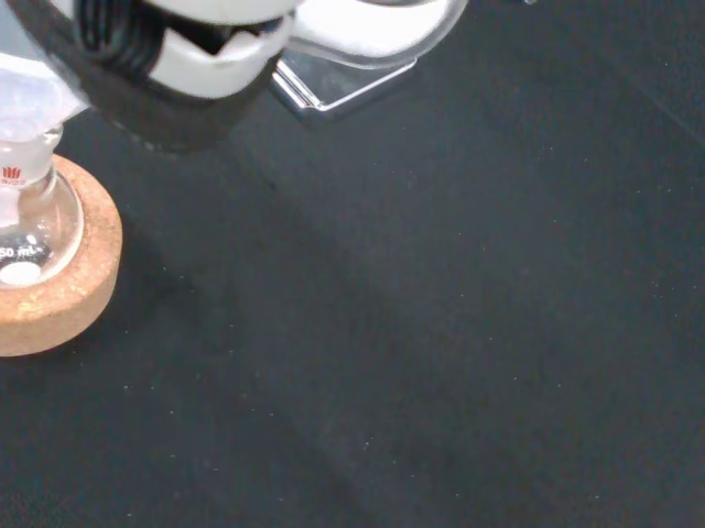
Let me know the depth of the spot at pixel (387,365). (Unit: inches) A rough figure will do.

About 12 in

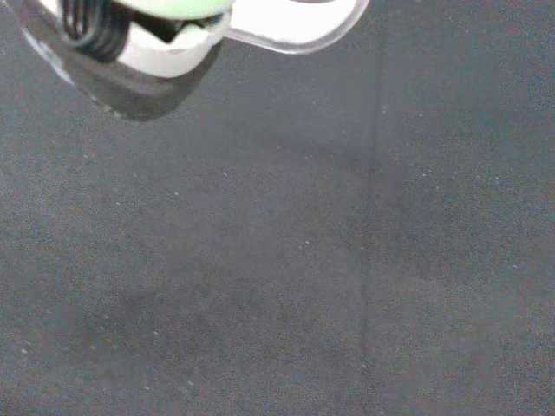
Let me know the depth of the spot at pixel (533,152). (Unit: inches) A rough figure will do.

About 12 in

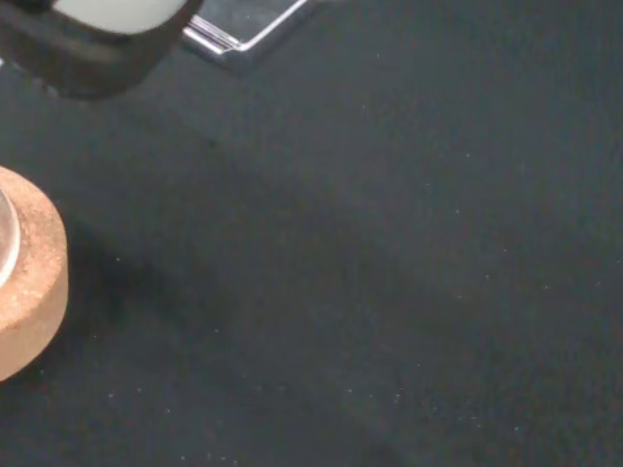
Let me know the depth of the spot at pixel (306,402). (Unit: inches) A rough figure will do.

About 11 in

